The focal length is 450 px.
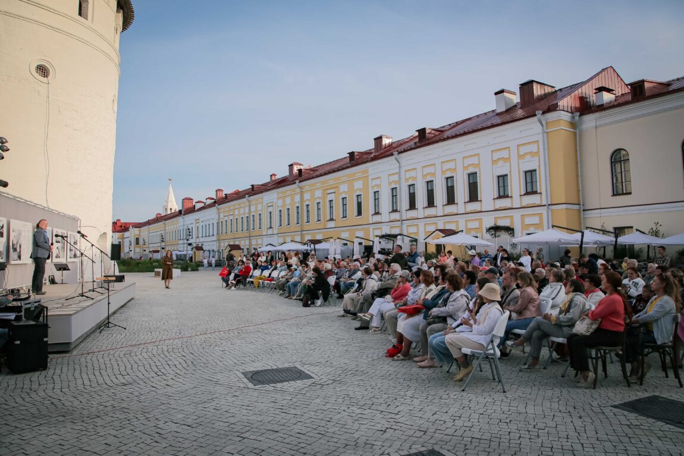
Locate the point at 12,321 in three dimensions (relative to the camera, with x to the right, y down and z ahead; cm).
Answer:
(-518, 147, 707)

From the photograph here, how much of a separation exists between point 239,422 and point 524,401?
10.8 feet

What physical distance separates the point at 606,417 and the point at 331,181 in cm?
3678

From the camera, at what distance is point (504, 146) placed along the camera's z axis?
85.1ft

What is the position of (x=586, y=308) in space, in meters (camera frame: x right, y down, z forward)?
(3.50, 1.15, 6.44)

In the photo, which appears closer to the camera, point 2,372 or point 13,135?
point 2,372

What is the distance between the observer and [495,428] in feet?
14.8

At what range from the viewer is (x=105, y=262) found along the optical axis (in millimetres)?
26891

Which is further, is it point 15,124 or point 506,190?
point 506,190

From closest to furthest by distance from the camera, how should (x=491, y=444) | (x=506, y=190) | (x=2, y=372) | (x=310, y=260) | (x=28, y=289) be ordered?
(x=491, y=444) < (x=2, y=372) < (x=28, y=289) < (x=310, y=260) < (x=506, y=190)

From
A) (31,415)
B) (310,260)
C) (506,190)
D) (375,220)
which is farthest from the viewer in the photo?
(375,220)

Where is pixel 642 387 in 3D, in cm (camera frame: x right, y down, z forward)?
(386, 205, 577)

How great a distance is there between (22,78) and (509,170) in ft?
83.5

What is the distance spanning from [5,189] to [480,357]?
21861 millimetres

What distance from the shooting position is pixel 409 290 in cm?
908

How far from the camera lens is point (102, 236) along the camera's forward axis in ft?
86.4

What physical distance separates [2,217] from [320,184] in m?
31.5

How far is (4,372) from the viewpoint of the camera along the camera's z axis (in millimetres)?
6750

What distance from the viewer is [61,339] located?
7969 mm

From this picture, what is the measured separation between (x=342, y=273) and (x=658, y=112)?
16.9 m

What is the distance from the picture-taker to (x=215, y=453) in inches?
158

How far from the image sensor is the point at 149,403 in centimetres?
542

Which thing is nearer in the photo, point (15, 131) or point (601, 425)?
point (601, 425)
